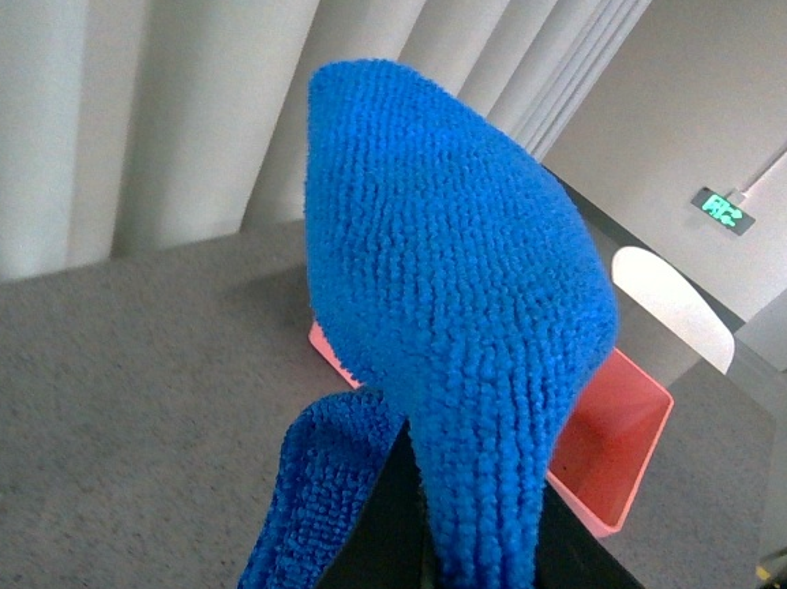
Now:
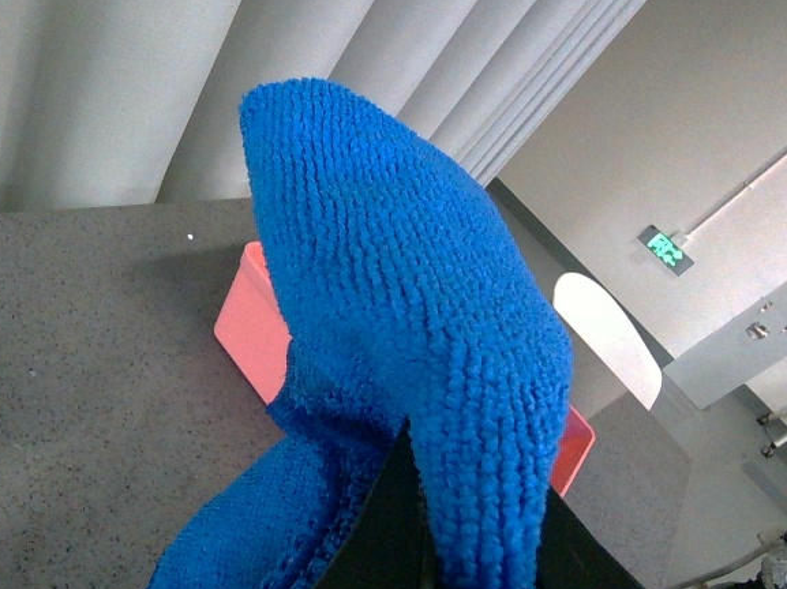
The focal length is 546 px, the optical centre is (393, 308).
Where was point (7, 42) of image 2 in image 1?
[125, 115]
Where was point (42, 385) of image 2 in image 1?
[181, 399]
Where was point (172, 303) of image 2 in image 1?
[270, 318]
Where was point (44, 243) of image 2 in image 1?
[158, 279]
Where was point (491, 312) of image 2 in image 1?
moved
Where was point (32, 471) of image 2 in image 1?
[188, 470]
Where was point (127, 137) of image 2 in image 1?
[216, 177]
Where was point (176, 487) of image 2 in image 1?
hidden
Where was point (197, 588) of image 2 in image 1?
hidden
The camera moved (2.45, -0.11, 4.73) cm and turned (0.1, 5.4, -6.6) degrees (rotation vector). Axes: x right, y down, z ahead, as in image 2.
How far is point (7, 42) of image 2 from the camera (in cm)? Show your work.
Same point in image 1: (125, 115)
Lens distortion: small
Without the rotation = (125, 115) rotated by (-0.1, -5.4, 6.6) degrees = (84, 72)
Shift in x = 84 - 7 = 77 px
Pixels from centre = 84 - 393 = -309 px
Depth = (focal length * move right - pixels from centre * move ahead) / shift = (546 * 2.45 - (-309) * 4.73) / 77 = (1337.7 - (-1461.57)) / 77 = 2799.27 / 77 = 36.4 cm
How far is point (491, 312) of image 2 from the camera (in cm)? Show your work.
Same point in image 1: it moved, so can't triangulate
Estimated depth: about 8.3 cm
